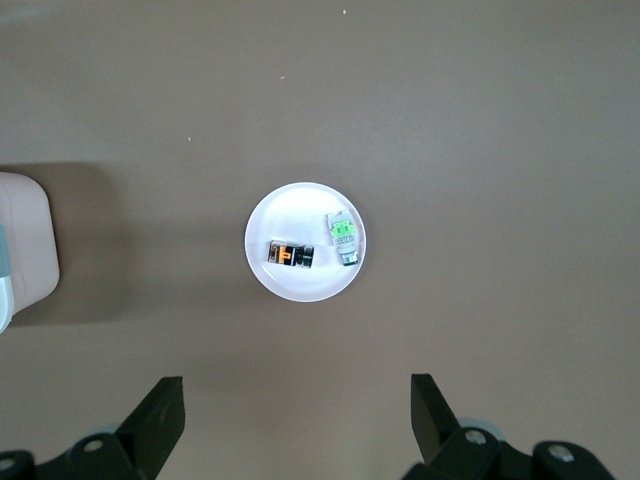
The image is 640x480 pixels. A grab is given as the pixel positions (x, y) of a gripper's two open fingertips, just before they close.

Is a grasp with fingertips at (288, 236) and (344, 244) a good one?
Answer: No

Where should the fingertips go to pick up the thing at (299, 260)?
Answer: [[291, 268], [293, 237]]

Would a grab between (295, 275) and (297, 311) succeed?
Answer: Yes

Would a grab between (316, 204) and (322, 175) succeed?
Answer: Yes

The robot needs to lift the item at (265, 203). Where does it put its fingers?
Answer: [[329, 249], [368, 261]]

